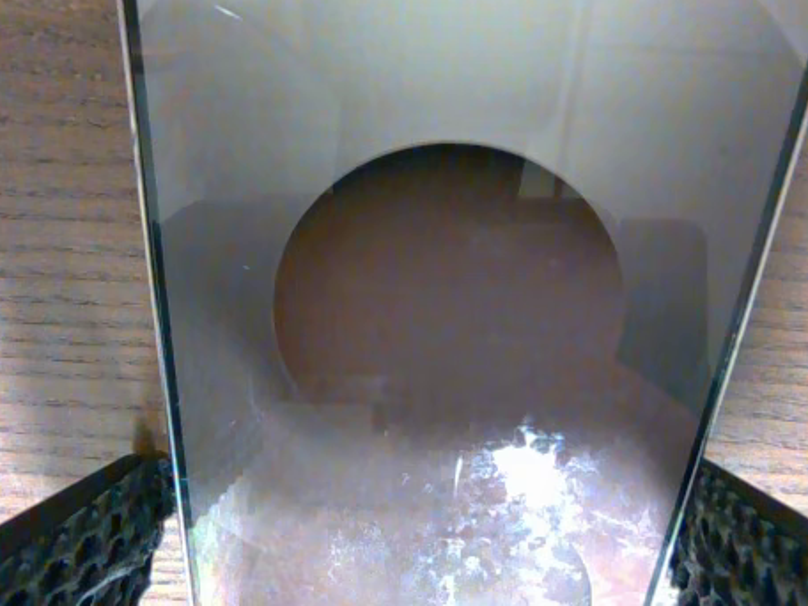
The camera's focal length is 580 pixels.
### Determine the lateral and vertical displacement of the end effector required to align it with the phone near x=466, y=153 in the end effector's frame. Use a full sentence.
Pointing the fingers straight at the phone near x=466, y=153 calls for a shift of 0.01 m right and 0.06 m up.

### Range to the phone near x=466, y=153? Use a full sentence.
The distance between the camera and the phone near x=466, y=153 comes out to 0.07 m.

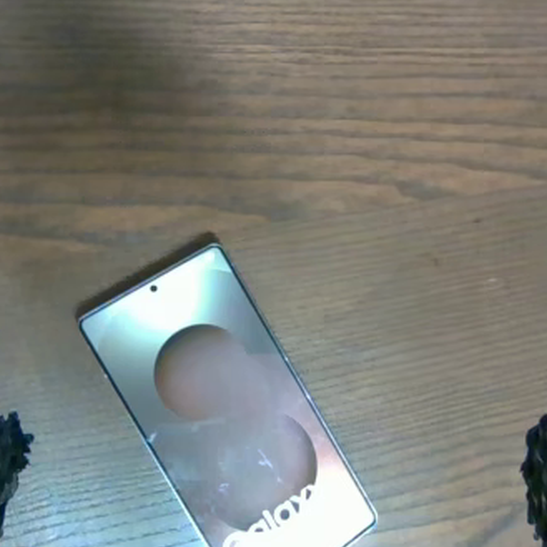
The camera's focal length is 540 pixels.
### Range to the phone near x=195, y=363? Use a full sentence.
The distance between the camera and the phone near x=195, y=363 comes out to 0.26 m.

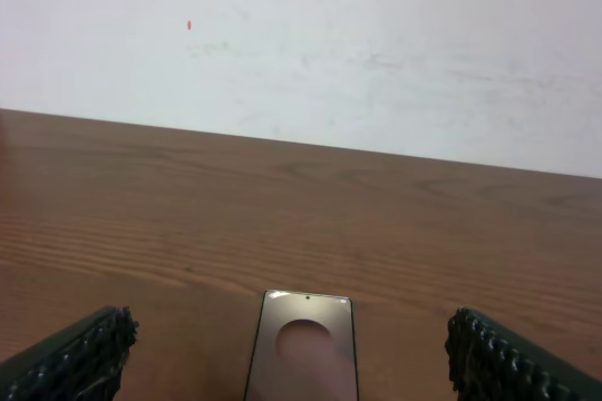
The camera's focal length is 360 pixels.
### Range to the phone near x=302, y=367? Use a full sentence.
The distance between the camera and the phone near x=302, y=367 comes out to 0.26 m.

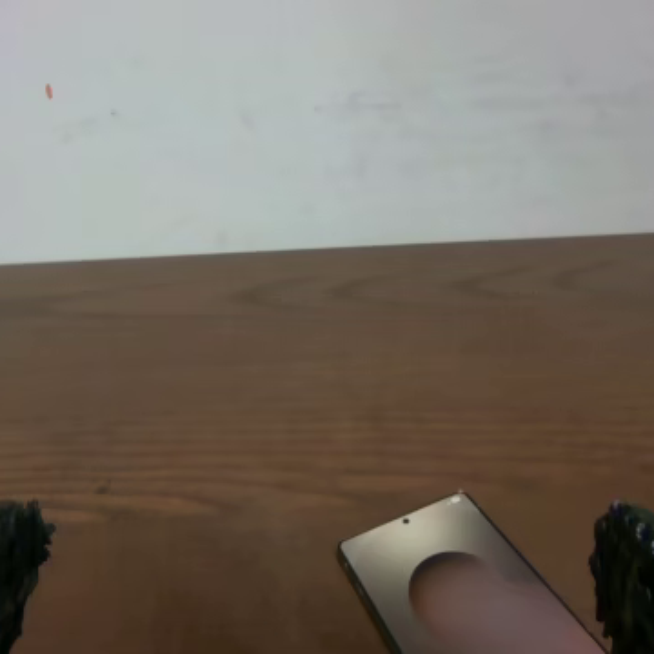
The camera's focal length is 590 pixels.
### Range to the phone near x=456, y=598? Use a full sentence.
The distance between the camera and the phone near x=456, y=598 comes out to 0.26 m.

